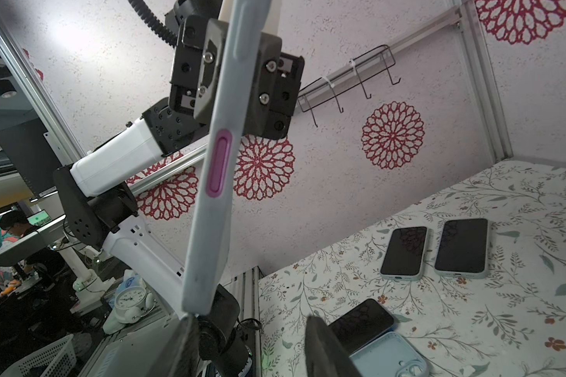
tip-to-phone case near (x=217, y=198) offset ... 1.0 cm to the left / 4.5 cm up / 1.3 cm forward.
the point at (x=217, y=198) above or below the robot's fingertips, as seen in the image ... Above.
